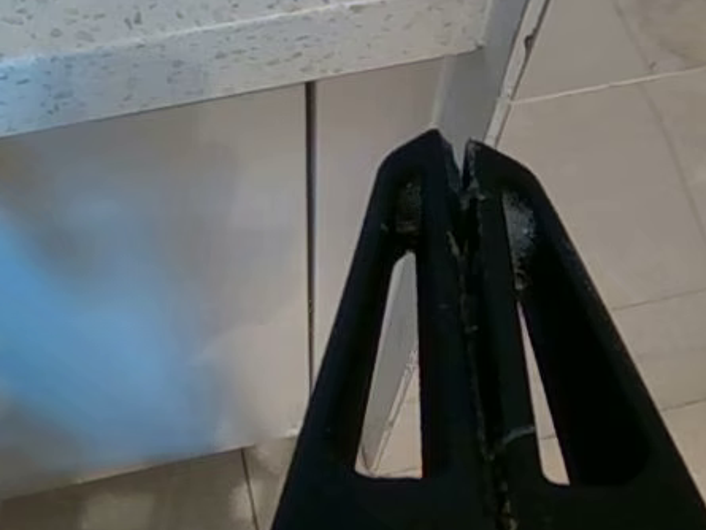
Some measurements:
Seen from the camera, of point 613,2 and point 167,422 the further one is point 167,422.
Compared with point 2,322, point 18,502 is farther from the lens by 18 inches.
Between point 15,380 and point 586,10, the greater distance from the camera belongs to point 15,380.
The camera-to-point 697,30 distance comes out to 12 inches.
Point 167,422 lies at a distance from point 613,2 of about 24 inches.
